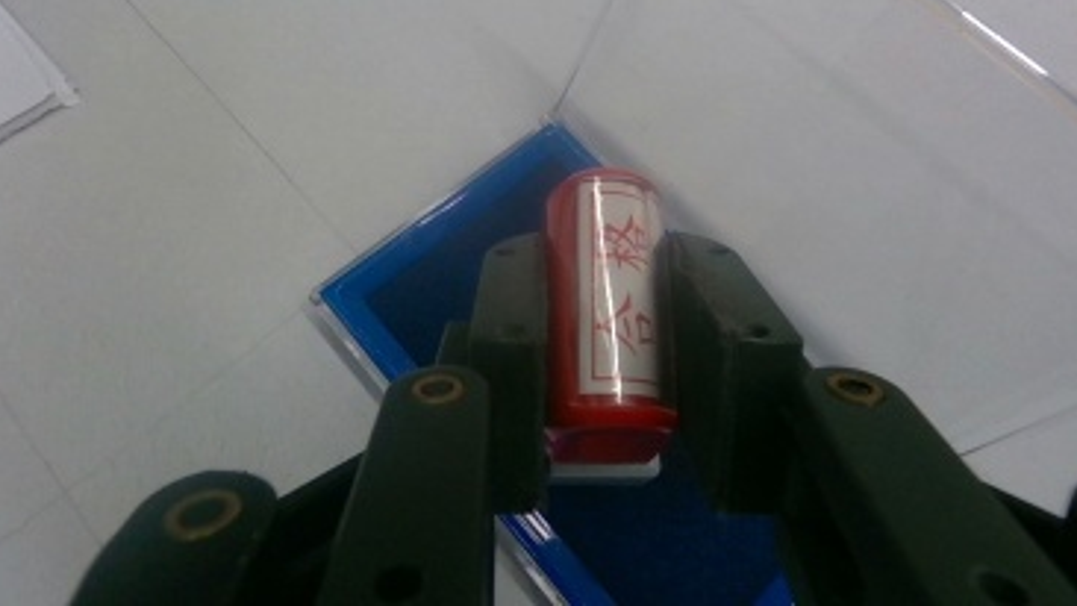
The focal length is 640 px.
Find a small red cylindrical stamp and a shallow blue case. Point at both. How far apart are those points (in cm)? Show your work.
Small red cylindrical stamp: at (607, 413), depth ~ 9.0 cm
Shallow blue case: at (622, 542), depth ~ 14.9 cm
Offset in the image plane ~ 4.6 cm
Depth offset = 14.9 - 9.0 = 5.9 cm
Total distance = sqrt(offset in the image plane**2 + depth offset**2) = sqrt(4.6**2 + 5.9**2) = 7.5 cm
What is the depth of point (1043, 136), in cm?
22.0
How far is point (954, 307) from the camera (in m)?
0.194
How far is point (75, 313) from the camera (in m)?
0.174
